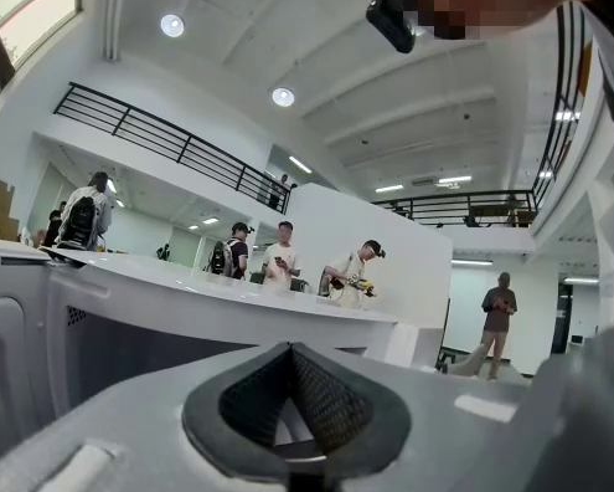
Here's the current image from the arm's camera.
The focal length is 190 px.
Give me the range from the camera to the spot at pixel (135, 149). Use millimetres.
Maybe 2593mm.
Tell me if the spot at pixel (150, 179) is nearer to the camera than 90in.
no
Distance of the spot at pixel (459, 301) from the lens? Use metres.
The spot at pixel (459, 301) sits about 3.725m away.
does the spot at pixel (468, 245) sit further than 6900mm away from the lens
no
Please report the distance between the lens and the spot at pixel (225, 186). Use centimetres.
Depth: 396.5cm.
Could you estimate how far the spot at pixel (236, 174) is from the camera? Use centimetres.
Somewhere near 411.0cm.
